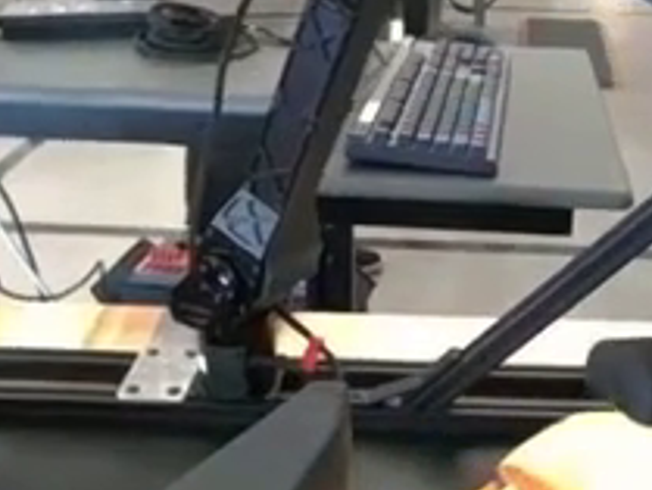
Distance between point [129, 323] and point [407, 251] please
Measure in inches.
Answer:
79.8 in.
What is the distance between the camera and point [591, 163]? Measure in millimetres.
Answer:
1079 mm.
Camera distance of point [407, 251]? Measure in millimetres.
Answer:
2861 mm.
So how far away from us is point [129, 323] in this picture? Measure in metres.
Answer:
0.875 m.
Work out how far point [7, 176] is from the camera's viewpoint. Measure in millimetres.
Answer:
3552 mm.
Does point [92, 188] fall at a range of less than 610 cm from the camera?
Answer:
Yes.
